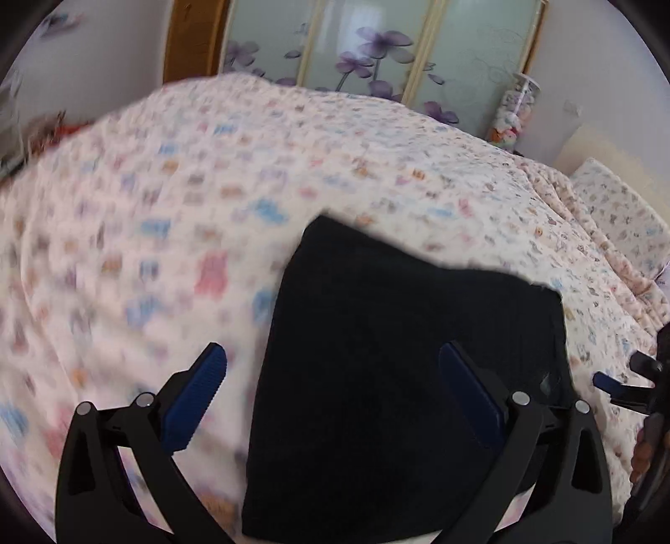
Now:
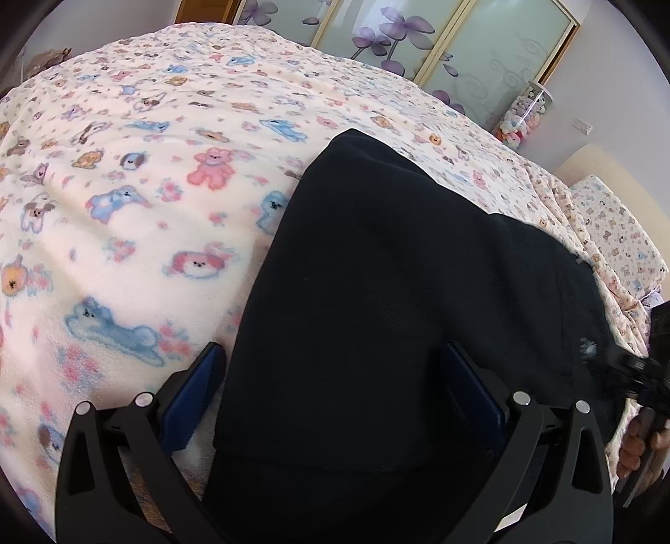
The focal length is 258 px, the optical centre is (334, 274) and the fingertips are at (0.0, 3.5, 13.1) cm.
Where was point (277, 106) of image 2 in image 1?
[262, 184]
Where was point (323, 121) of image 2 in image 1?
[304, 191]
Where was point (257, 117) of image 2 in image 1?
[244, 202]
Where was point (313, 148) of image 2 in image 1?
[294, 231]
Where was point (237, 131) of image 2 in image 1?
[228, 225]
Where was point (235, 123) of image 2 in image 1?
[226, 214]
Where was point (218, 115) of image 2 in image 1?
[210, 207]
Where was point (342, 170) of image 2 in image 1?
[315, 261]
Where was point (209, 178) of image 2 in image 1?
[210, 287]
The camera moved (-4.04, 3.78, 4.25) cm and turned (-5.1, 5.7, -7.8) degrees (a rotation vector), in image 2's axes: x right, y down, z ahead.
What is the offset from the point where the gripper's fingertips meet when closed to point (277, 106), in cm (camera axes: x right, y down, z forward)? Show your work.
Match in image 1: (262, 184)
Lens distortion: too large to triangulate
Estimated depth ~ 25.1 cm
Right of the camera ~ -6.7 cm
Down from the camera ~ -19.7 cm
Offset = (right, down, depth) - fingertips = (-6.7, -19.7, 25.1) - (0.0, 3.5, 13.1) = (-6.7, -23.2, 12.0) cm
Between the fingers? no
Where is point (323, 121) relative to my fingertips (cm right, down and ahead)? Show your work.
Match in image 1: (304, 191)
Lens distortion: too large to triangulate
Estimated depth ~ 26.4 cm
Right of the camera ~ -1.3 cm
Down from the camera ~ -18.0 cm
Offset = (right, down, depth) - fingertips = (-1.3, -18.0, 26.4) - (0.0, 3.5, 13.1) = (-1.3, -21.5, 13.3) cm
Between the fingers? no
